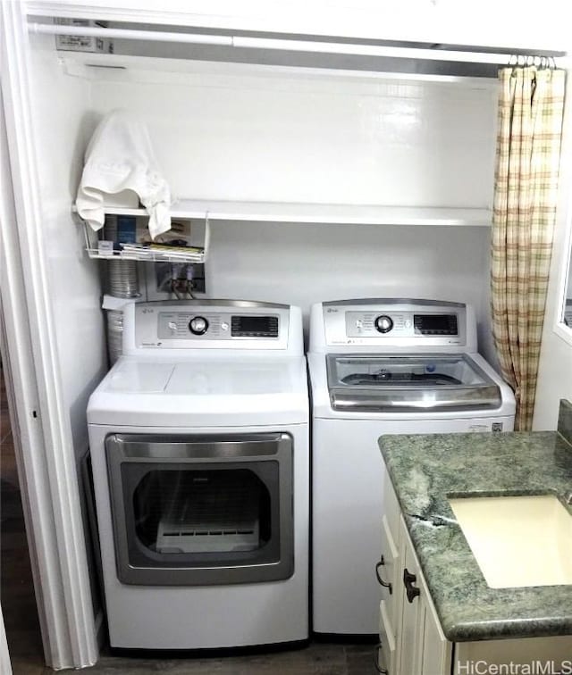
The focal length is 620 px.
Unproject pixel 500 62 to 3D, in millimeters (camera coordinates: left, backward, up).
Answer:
(-628, -1809, 809)

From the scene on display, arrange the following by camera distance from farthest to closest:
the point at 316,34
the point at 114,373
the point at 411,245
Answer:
1. the point at 411,245
2. the point at 114,373
3. the point at 316,34

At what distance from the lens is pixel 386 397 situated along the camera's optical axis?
1952mm

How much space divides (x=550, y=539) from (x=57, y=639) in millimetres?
1583

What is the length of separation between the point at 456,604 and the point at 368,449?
35.5 inches

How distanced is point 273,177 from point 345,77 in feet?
1.49

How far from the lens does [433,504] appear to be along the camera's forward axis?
134cm

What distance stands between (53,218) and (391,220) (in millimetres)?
1111

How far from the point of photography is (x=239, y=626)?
6.85 ft

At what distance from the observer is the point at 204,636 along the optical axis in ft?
6.87

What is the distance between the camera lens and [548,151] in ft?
6.07

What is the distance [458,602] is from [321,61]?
1.92m

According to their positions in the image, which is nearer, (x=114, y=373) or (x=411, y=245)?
(x=114, y=373)

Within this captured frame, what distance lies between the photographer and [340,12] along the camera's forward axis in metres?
1.76

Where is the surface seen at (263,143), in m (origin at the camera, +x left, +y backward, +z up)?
(0.09, -2.34, 0.74)

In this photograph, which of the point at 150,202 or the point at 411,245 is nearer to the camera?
the point at 150,202

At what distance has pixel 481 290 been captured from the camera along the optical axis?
251 centimetres

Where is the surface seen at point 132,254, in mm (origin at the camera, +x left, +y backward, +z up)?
(536, -2158, 289)

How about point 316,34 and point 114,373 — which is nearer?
point 316,34

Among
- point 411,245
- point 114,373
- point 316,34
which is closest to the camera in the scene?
point 316,34

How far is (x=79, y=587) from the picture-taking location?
1.99 m

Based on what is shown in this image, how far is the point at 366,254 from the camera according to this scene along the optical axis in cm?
246

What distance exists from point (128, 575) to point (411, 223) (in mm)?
1512
